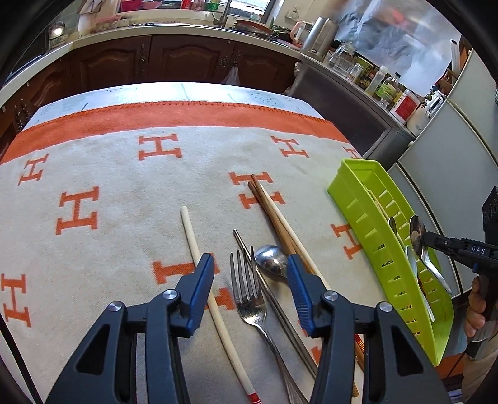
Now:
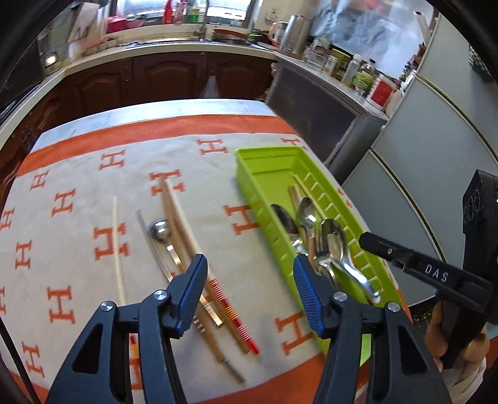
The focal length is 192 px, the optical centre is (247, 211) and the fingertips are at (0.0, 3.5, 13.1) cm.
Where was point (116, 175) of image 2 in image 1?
[173, 170]
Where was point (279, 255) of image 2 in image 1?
[387, 277]
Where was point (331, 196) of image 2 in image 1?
[406, 215]
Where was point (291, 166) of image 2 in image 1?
[366, 180]
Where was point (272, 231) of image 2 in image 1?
[383, 254]
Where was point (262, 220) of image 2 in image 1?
[372, 241]
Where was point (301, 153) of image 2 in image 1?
[378, 169]
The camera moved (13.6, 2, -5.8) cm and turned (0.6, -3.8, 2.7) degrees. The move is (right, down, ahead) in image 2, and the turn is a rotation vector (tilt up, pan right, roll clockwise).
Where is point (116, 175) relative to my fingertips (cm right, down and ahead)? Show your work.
In image 1: (173, 170)
Lens distortion: too large to triangulate
Estimated depth ≈ 23.5 cm
Right of the camera ≈ -19.7 cm
Down from the camera ≈ -5.3 cm
From the fingertips = (right, down, depth) - fingertips = (-19.7, -5.3, 23.5) - (0.0, 3.5, 13.1) = (-19.7, -8.8, 10.4) cm
Is that point where the fingertips would close? no
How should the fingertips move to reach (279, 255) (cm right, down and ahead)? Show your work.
In image 1: (387, 277)
Lens distortion: too large to triangulate
Estimated depth ≈ 21.1 cm
Right of the camera ≈ 3.6 cm
Down from the camera ≈ 5.0 cm
From the fingertips = (right, down, depth) - fingertips = (3.6, 5.0, 21.1) - (0.0, 3.5, 13.1) = (3.6, 1.5, 8.0) cm
Is that point where the fingertips would close? no
